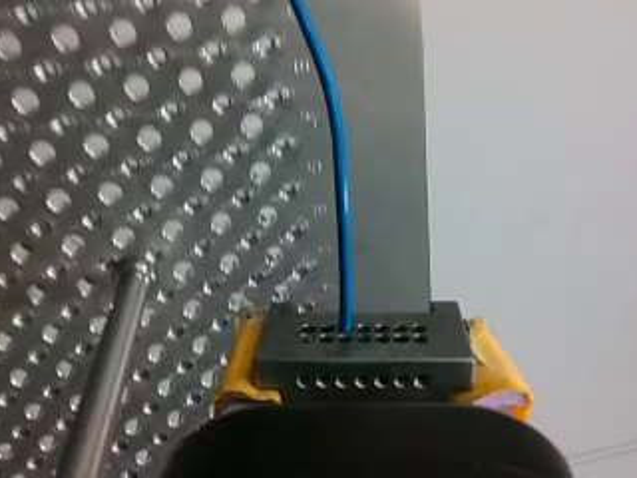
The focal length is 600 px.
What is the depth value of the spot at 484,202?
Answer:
916 millimetres
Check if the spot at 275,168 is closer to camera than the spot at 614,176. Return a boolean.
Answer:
True
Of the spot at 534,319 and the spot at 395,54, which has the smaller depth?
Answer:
The spot at 395,54
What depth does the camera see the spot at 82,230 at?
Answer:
252 millimetres
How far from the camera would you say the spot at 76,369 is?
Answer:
279 millimetres
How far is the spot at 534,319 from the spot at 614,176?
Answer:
299 millimetres
